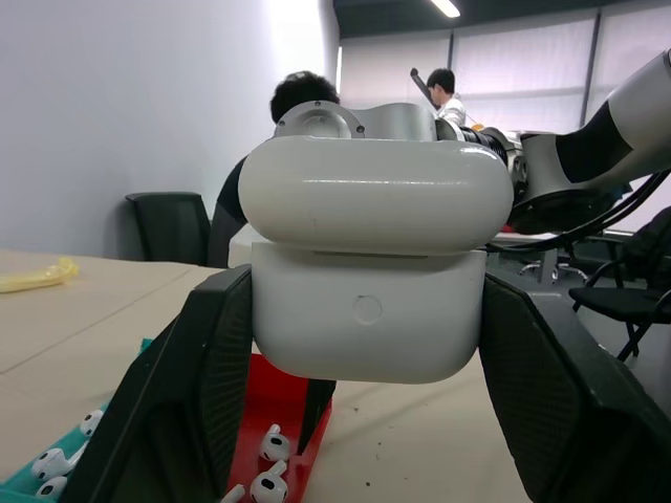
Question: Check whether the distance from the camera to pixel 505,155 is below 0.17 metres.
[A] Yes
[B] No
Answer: B

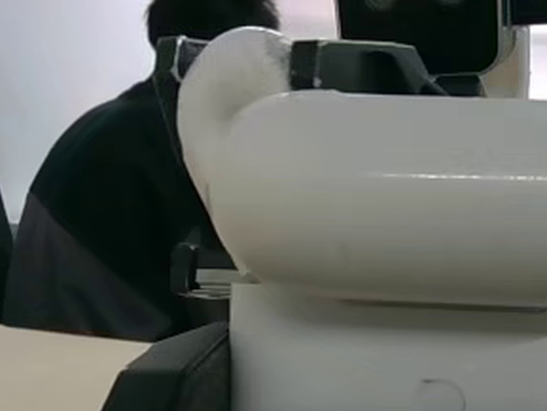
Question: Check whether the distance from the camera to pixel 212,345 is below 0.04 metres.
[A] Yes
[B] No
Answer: B

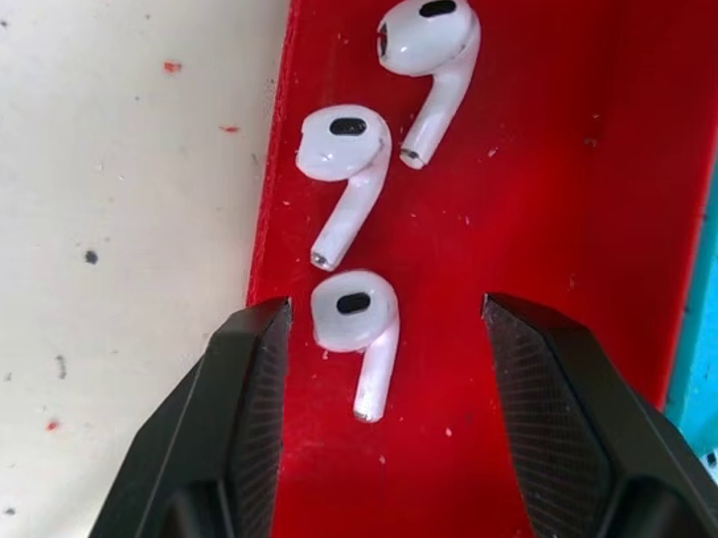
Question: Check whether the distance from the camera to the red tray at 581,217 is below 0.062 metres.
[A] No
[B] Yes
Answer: A

